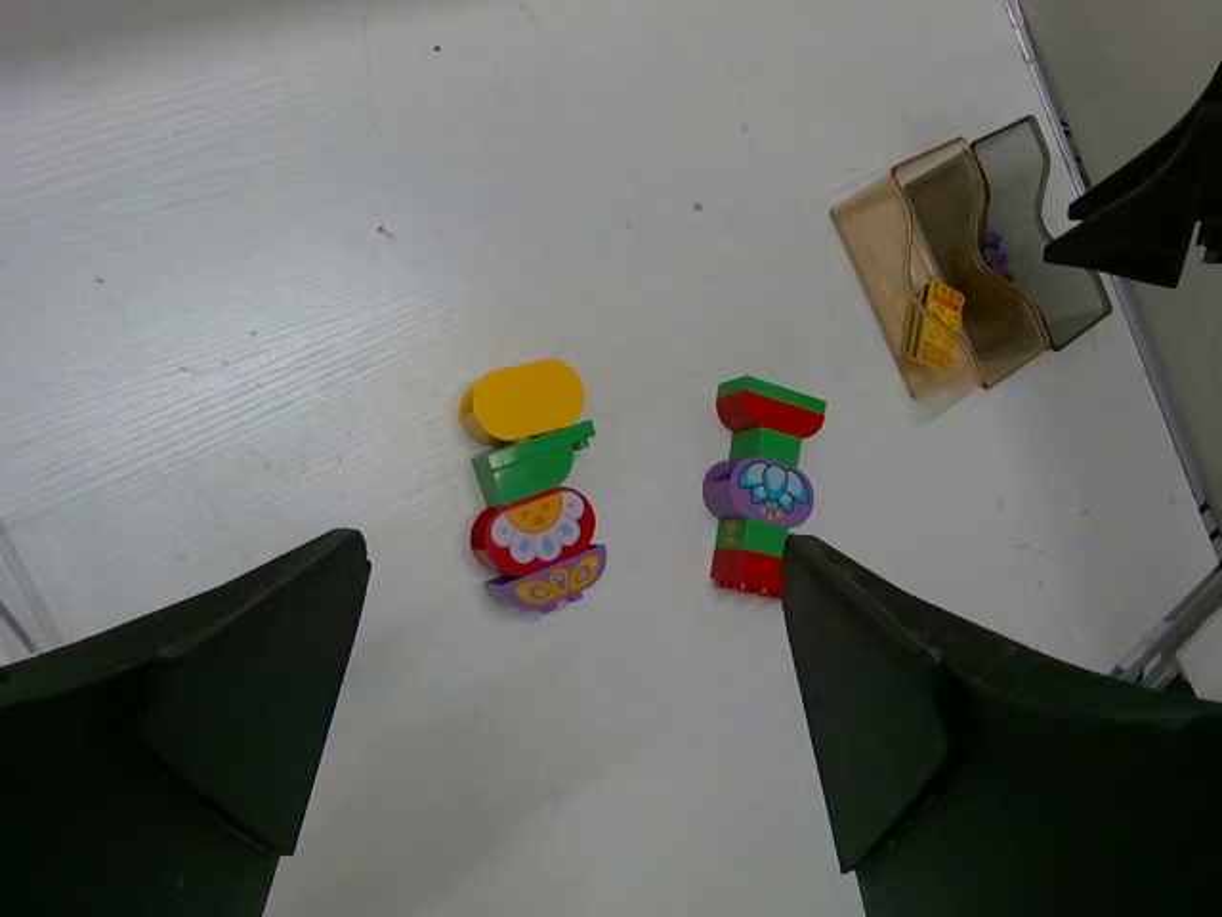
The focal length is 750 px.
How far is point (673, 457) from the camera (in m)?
0.47
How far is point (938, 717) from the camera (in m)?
0.08
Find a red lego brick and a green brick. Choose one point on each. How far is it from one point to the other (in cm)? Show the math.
Red lego brick: at (745, 409), depth ≈ 46.4 cm
Green brick: at (783, 449), depth ≈ 46.9 cm
Gap across the image ≈ 3.5 cm
Depth gap = 46.9 - 46.4 = 0.5 cm
Total distance = √(gap across the image² + depth gap²) = √(3.5² + 0.5²) = 3.5 cm
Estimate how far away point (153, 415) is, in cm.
35.9
